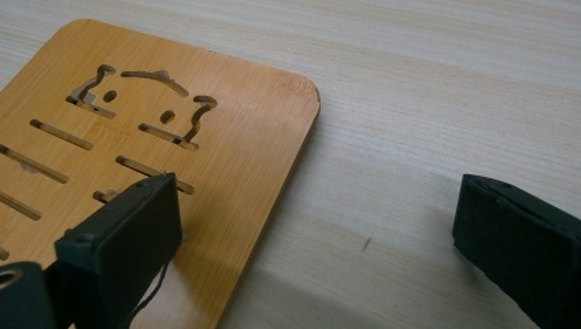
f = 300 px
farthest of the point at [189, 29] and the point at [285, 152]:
point at [189, 29]
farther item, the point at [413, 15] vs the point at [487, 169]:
point at [413, 15]
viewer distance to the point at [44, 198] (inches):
3.9
